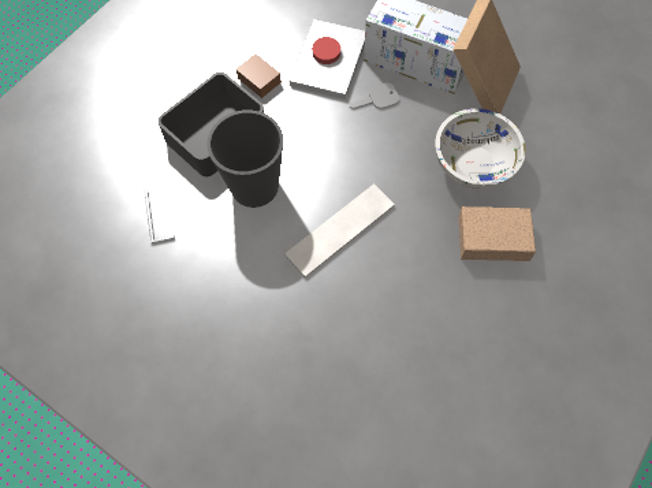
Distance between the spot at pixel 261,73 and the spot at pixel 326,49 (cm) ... 7.2 cm
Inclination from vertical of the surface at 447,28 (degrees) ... 90 deg
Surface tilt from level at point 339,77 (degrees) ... 0 deg
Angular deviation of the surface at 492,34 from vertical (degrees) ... 31 deg
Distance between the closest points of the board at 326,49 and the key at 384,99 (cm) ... 0.8 cm
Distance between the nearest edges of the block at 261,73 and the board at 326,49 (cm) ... 0.9 cm
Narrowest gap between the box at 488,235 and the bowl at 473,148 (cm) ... 1.8 cm
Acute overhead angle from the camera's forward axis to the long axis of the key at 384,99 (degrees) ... 72 deg
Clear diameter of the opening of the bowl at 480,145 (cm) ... 7.6 cm
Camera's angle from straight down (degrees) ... 24 deg
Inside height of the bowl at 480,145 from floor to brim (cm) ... 2.9 cm
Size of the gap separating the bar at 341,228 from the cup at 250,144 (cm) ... 5.1 cm
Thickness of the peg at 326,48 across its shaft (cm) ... 3.0 cm
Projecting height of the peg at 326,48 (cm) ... 0.8 cm
